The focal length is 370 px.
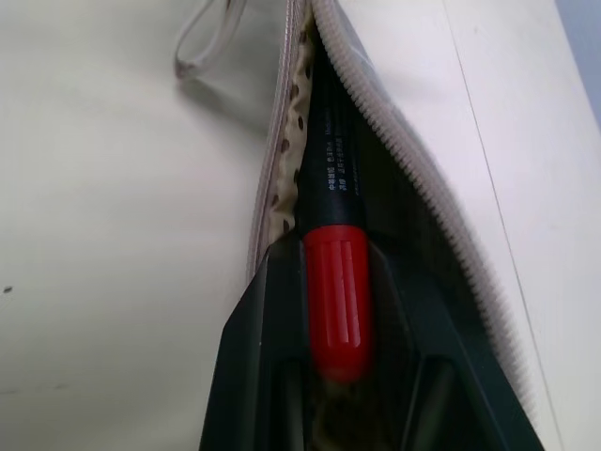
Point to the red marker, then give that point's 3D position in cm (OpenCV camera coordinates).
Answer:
(330, 225), at (0.8, 0.0, 8.2)

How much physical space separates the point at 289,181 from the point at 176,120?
0.07 m

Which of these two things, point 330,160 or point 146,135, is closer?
point 330,160

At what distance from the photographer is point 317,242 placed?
0.08 m

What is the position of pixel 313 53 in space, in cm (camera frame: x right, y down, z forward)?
(0.5, -4.5, 9.7)

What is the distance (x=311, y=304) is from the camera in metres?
0.07

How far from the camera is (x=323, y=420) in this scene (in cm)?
7.2

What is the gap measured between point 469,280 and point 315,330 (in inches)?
1.28

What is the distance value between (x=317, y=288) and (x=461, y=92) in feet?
0.97

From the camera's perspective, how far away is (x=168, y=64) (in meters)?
0.14

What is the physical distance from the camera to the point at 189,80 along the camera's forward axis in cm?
14.5

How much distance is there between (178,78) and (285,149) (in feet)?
0.24

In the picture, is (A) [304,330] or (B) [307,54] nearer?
(A) [304,330]

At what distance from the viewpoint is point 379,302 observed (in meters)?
0.07

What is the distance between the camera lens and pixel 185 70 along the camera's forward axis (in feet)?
0.48

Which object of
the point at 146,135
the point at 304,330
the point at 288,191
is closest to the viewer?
the point at 304,330

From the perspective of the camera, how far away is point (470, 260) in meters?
0.07

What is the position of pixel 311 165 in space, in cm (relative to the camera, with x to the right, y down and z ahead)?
(0.4, -1.5, 9.3)
